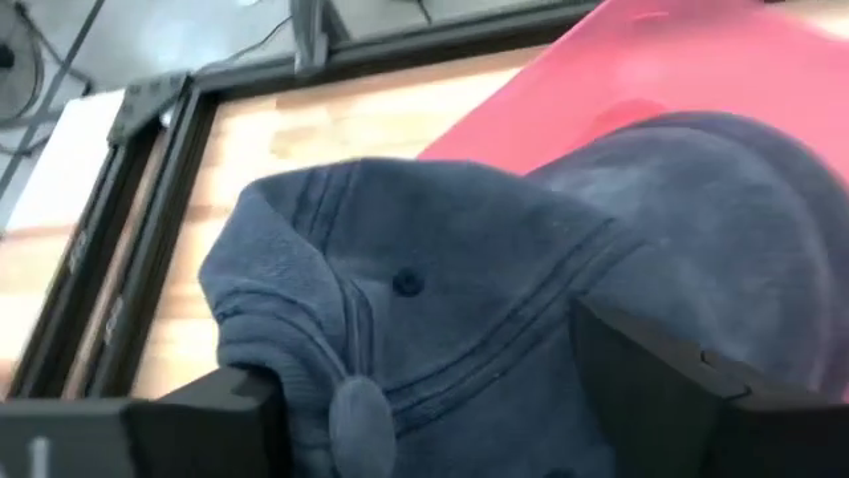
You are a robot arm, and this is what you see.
### How much distance separates the camera from the blue hat at (504, 306)? A rough figure will do. Reply in plain English.
Somewhere near 0.11 m.

### If the end effector should aim straight at the blue hat at (504, 306), what in-plane move is needed? A rough figure will do. Reply in plain English.
Slide 0.01 m to the right and 0.00 m up.

